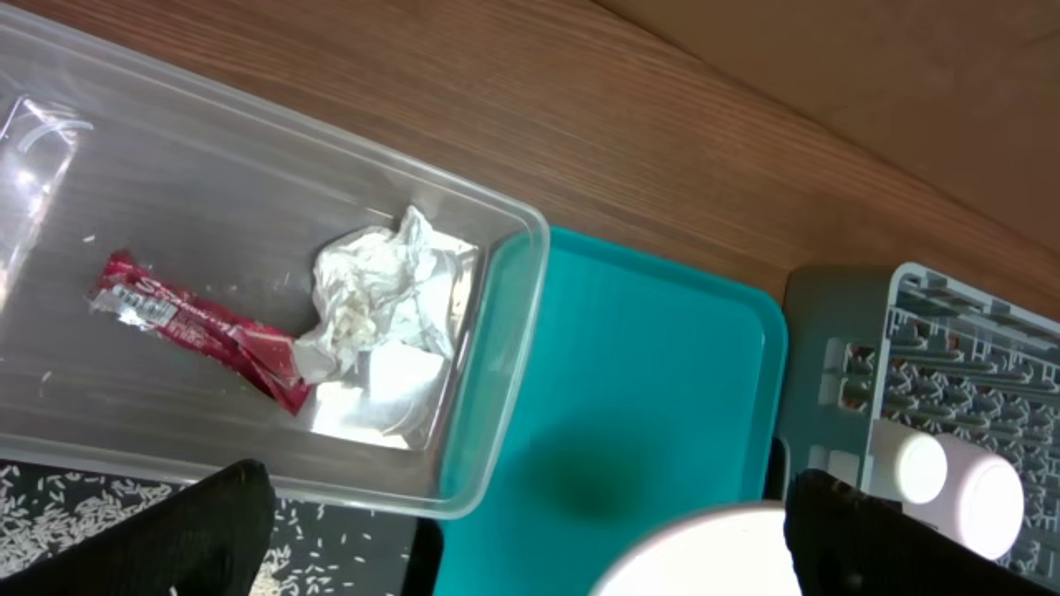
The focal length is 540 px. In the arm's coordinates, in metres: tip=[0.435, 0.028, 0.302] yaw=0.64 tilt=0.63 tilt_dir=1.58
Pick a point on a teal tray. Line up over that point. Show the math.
Teal tray: pixel (638, 439)
Going straight down, the gripper lands at: (361, 364)
Offset right in the picture ~ 0.231 m
Offset up in the picture ~ -0.071 m
Picture right, in the arm's axes = (cos(yaw), sin(yaw)) = (cos(0.64), sin(0.64)) = (0.802, 0.597)
Picture up, in the arm's axes = (-sin(yaw), cos(yaw)) = (-0.597, 0.802)
Move = offset right * picture right + offset up * picture up = 0.231 * (0.802, 0.597) + (-0.071) * (-0.597, 0.802) = (0.228, 0.081) m
Target = tip + move = (0.435, 0.028) + (0.228, 0.081) = (0.663, 0.109) m
Distance to move = sqrt(0.228**2 + 0.081**2) = 0.242 m
Lined up before the move (within 0.02 m)? 0.242 >= 0.02, so no
